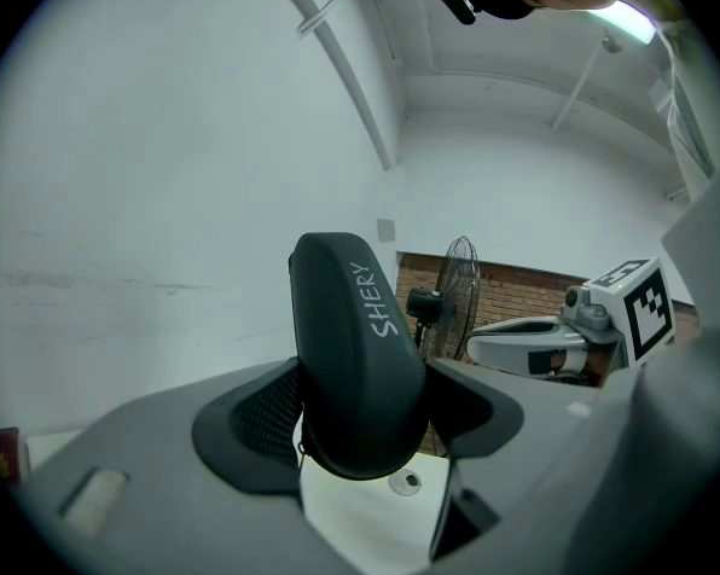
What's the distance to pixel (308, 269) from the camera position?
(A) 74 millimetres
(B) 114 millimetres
(B)
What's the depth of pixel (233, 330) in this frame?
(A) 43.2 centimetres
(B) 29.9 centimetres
(A)
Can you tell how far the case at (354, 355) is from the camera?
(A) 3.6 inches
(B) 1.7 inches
(A)
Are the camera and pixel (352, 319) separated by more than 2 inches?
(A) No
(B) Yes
(B)
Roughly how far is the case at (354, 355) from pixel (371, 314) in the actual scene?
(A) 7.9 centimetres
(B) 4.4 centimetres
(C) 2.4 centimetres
(C)
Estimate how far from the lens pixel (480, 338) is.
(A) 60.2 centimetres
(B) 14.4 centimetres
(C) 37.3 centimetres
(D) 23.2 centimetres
(B)
